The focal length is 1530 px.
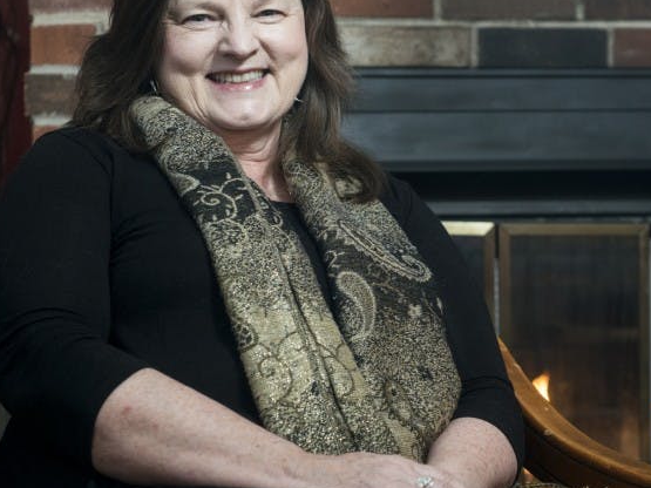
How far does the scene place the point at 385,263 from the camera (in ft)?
5.91

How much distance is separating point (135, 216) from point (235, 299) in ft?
0.53

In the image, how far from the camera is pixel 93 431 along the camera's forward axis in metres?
1.52

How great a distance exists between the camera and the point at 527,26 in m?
2.39

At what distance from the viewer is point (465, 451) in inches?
66.3

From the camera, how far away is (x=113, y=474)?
154 cm

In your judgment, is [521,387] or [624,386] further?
[624,386]

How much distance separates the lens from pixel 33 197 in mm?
1648

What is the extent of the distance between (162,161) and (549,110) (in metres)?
0.83

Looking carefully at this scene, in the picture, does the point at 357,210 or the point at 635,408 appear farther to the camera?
the point at 635,408

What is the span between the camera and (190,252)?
1.71 m

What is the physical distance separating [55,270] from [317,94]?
0.55 m

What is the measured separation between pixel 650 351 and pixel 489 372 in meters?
0.74

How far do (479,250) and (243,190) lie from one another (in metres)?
0.79

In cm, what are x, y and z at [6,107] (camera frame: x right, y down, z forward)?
(-52, -22, 254)

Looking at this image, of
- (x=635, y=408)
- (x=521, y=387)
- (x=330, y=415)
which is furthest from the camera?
(x=635, y=408)

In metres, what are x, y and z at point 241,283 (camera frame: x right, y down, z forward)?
(-0.09, 0.04, 1.66)

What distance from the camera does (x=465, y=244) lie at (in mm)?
2456

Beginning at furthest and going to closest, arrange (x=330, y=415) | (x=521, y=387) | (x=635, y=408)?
(x=635, y=408) → (x=521, y=387) → (x=330, y=415)

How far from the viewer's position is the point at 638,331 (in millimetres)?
2483

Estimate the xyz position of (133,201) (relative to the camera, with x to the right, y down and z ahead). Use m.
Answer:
(-0.22, -0.05, 1.73)

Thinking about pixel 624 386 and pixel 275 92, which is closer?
pixel 275 92

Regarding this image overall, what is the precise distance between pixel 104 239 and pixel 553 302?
1.01 metres
